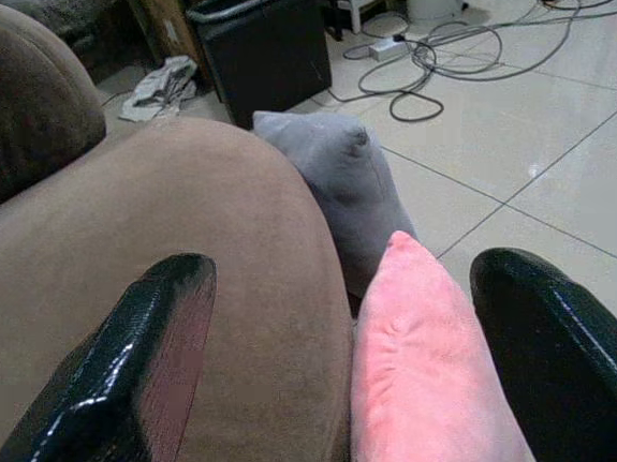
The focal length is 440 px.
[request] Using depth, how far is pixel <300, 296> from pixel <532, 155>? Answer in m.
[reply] around 0.858m
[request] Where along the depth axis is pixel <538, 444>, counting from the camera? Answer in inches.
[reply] around 3.1in
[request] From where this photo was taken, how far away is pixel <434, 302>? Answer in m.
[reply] around 0.408m
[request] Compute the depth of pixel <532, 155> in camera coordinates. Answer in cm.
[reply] around 102.7cm
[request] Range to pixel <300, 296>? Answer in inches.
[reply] around 15.5in
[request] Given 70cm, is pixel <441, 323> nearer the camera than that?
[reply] yes
